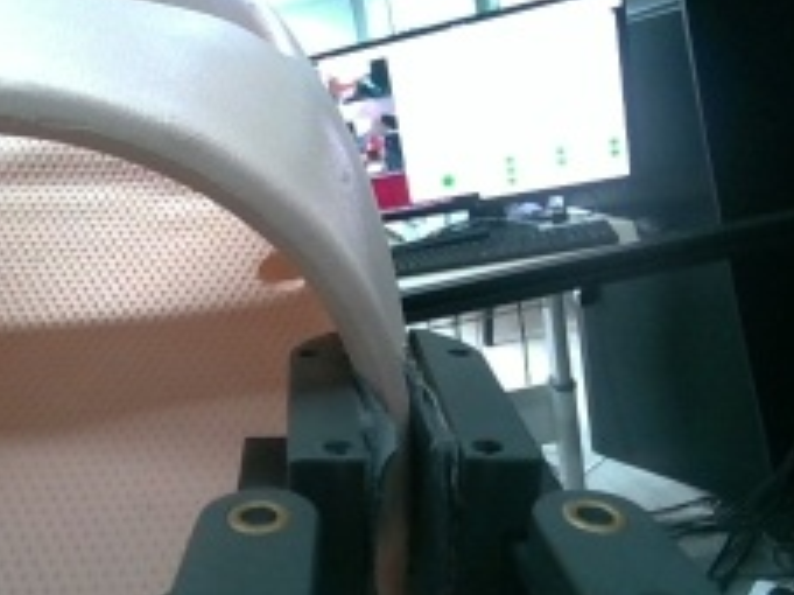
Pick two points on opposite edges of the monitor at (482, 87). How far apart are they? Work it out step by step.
Actual size ~ 33.9 cm
Opposite edges: (467, 20), (507, 194)
Size in pixels = sqrt((507 - 467)**2 + (194 - 20)**2) = 179 px
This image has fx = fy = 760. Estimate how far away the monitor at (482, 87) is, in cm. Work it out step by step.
Depth = focal length * actual size / size in pixels = 760 * 33.9 / 179 = 143.9 cm
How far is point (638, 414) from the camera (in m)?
1.722
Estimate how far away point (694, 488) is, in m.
1.758
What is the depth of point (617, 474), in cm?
191.2
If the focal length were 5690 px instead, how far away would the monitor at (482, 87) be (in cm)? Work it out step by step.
Depth = focal length * actual size / size in pixels = 5690 * 33.9 / 179 = 1077.6 cm
